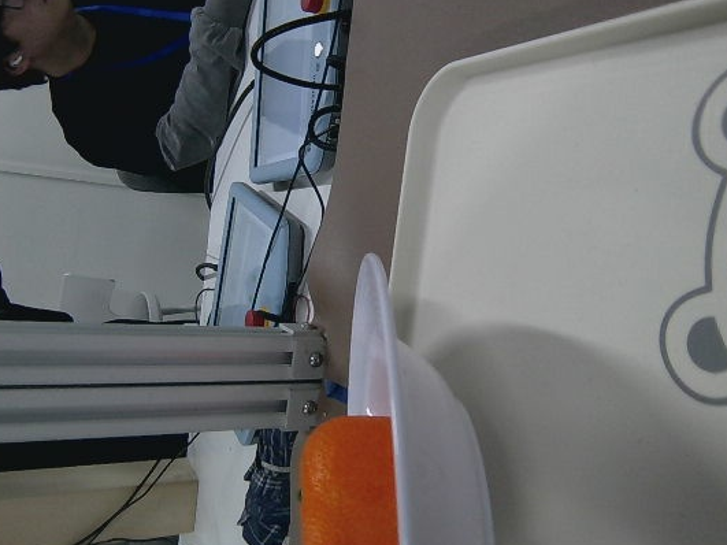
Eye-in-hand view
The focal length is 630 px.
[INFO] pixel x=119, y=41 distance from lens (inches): 44
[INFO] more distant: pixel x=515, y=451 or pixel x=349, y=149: pixel x=349, y=149
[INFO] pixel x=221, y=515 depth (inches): 37
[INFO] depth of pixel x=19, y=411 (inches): 13
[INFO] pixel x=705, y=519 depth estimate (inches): 8
